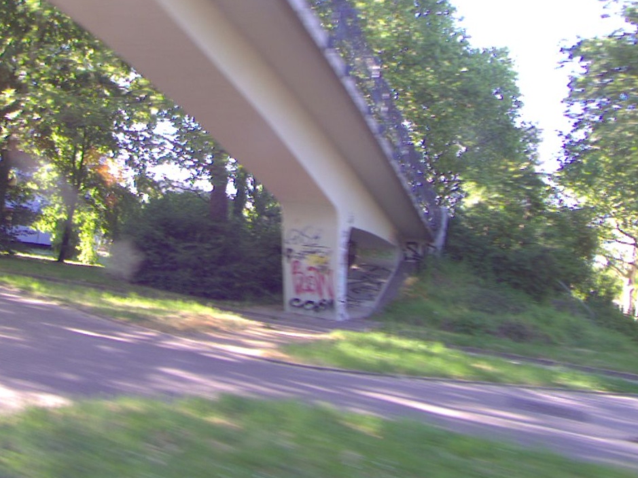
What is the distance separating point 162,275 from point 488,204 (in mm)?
14483

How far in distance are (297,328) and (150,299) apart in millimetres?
3809

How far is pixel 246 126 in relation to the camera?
12956 millimetres

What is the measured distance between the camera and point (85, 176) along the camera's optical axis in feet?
102

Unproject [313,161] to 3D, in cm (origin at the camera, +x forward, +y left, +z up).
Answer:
(1549, 15, 170)

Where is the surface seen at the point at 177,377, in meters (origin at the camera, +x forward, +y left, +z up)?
(8.18, 1.76, -1.68)

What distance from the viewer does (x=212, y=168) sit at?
22.7m

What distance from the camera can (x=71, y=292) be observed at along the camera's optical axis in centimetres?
1702

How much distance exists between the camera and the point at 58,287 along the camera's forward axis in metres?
18.0

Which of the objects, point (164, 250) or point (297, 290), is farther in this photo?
point (164, 250)

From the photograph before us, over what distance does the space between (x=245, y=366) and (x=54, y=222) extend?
26.0 m

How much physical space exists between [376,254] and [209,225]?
8.68 m

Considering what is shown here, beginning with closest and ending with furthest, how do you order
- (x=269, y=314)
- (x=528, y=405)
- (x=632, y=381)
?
(x=528, y=405)
(x=632, y=381)
(x=269, y=314)

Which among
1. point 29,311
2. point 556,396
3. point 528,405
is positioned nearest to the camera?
point 528,405

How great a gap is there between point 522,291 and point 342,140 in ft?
40.7

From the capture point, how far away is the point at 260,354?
10916mm

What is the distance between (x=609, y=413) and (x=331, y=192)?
327 inches

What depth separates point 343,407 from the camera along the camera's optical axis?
26.1ft

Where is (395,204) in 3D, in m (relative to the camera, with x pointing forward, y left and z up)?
(22.63, -2.40, 1.05)

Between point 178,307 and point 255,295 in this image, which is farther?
point 255,295

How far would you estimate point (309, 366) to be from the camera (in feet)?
34.2

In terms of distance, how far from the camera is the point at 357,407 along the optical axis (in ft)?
23.2

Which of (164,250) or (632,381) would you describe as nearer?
(632,381)
